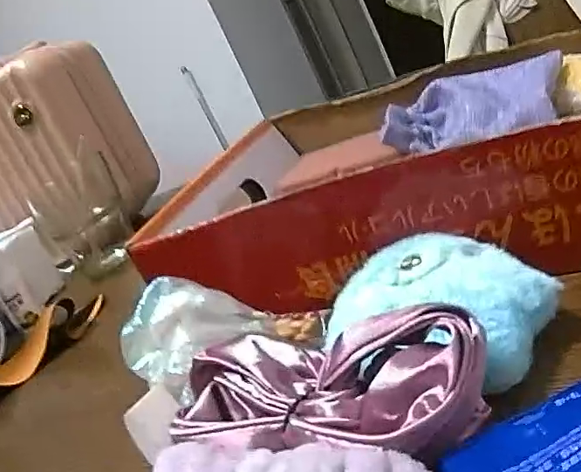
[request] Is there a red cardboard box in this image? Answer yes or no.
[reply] Yes.
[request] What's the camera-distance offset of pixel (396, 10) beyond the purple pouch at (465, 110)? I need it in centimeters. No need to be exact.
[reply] Depth difference is 418 cm.
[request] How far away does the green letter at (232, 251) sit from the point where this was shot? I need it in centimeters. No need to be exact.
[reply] This photo doesn't show any green letter.
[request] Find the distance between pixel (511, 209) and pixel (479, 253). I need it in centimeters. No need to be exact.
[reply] Around 3 cm, point to point.
